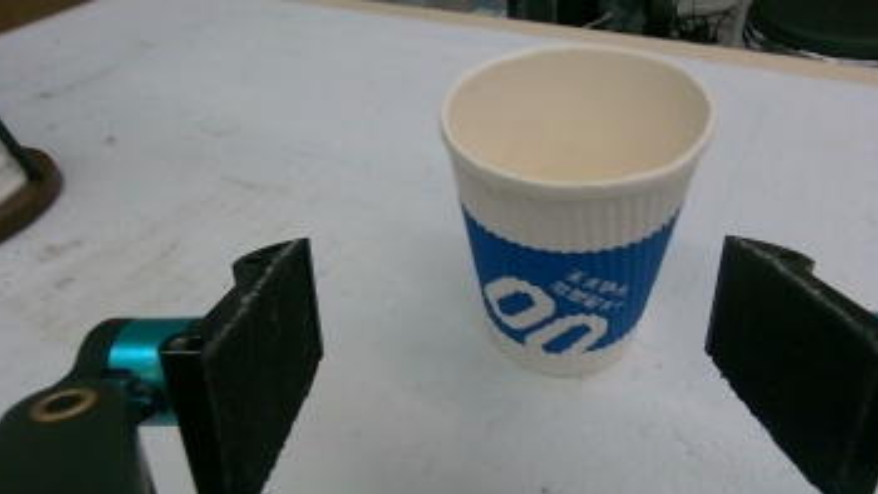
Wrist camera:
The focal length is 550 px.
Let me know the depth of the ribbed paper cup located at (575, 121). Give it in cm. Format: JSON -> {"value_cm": 18.5}
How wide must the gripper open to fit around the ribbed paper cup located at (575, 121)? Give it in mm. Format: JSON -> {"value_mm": 66}
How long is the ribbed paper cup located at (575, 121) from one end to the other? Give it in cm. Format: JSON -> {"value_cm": 10.1}
